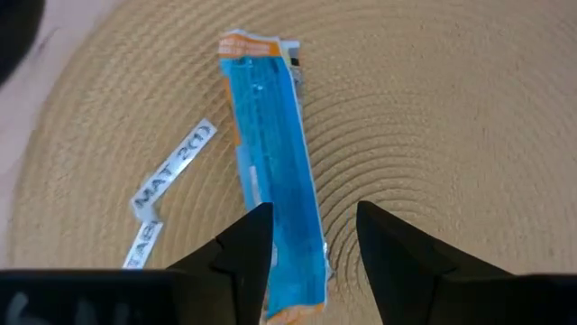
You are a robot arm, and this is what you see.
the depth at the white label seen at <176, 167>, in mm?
Somewhere near 143 mm.
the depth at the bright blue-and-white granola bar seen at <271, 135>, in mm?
Somewhere near 127 mm.
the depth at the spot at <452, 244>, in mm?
Somewhere near 157 mm.
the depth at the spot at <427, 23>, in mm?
Somewhere near 152 mm.
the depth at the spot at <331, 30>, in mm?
Somewhere near 148 mm.
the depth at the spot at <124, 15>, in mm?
Somewhere near 142 mm.
